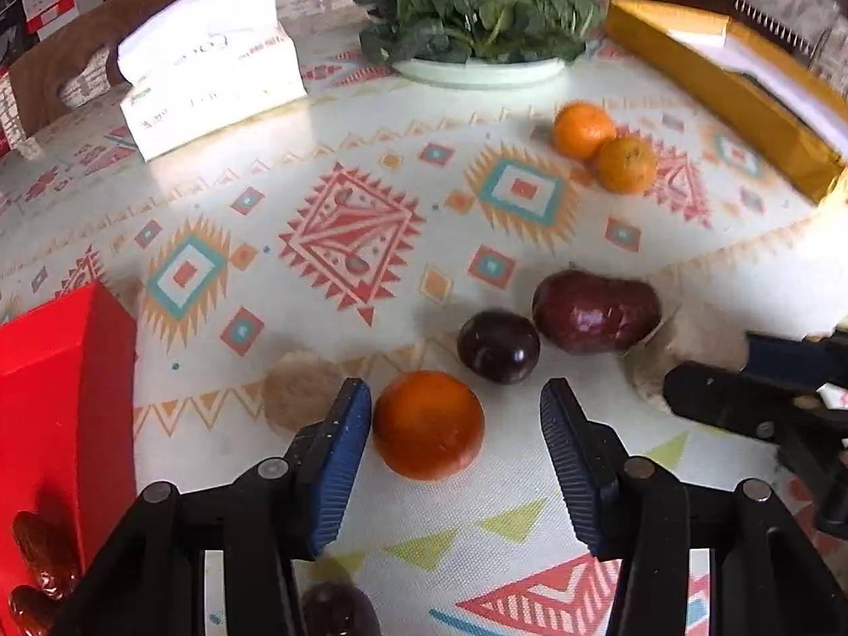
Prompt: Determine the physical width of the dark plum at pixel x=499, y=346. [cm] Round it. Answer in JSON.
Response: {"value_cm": 3}

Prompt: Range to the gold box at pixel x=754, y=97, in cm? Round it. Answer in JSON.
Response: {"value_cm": 23}

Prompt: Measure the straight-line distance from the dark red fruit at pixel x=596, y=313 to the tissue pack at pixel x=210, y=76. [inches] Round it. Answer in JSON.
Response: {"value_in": 11}

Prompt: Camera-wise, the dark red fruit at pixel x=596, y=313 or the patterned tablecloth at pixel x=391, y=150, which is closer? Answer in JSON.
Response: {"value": "dark red fruit"}

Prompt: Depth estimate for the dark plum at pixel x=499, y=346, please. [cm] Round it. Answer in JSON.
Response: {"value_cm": 13}

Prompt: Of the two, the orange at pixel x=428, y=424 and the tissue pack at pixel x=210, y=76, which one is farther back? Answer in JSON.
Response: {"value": "tissue pack"}

